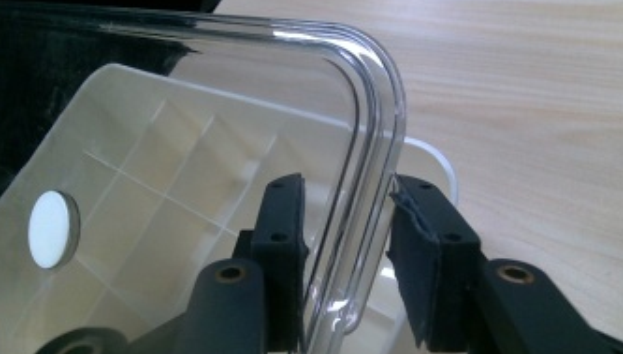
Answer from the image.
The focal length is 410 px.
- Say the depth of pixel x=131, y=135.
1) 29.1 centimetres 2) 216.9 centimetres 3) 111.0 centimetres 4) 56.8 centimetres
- 1
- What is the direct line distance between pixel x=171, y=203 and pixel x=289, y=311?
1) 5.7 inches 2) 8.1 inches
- 2
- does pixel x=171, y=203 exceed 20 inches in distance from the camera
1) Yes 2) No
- 2
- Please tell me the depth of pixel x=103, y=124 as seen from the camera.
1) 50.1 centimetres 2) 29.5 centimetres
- 2
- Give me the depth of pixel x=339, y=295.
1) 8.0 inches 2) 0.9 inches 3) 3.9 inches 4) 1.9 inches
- 3
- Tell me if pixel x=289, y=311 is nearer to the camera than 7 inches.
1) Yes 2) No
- 1
